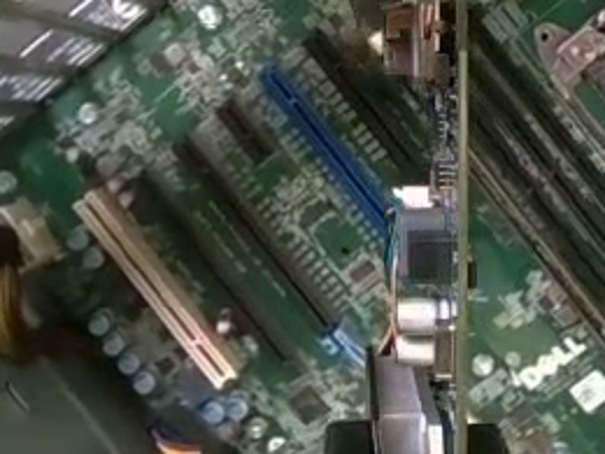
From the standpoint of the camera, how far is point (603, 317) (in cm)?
32.7

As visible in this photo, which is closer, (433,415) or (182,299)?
(433,415)

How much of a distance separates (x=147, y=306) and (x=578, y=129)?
17.2 centimetres

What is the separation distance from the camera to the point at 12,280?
0.948ft

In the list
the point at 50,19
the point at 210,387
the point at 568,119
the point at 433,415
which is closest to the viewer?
the point at 433,415

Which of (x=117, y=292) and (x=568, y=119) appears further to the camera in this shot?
(x=117, y=292)

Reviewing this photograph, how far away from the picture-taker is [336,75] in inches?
12.83

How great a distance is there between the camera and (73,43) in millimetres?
308

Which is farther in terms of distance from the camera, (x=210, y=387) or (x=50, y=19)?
(x=210, y=387)

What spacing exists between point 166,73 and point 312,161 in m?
0.064

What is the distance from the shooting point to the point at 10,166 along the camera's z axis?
351mm

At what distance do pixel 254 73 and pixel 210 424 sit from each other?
131 mm

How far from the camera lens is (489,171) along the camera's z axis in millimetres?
330

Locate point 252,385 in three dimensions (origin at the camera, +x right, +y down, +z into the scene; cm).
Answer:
(-1.8, 5.9, 34.9)

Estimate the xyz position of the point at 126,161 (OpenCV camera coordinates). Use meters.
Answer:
(-0.066, -0.025, 0.346)

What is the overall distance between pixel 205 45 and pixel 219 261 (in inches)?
3.16

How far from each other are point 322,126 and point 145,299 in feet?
0.306

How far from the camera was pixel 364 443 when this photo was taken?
138 millimetres

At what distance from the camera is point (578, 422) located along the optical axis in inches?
13.39

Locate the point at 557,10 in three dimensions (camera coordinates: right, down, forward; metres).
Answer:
(0.092, -0.078, 0.324)

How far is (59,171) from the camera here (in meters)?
0.349

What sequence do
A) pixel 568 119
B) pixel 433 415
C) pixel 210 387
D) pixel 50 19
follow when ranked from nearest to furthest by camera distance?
1. pixel 433 415
2. pixel 50 19
3. pixel 568 119
4. pixel 210 387

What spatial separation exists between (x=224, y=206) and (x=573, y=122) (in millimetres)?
131
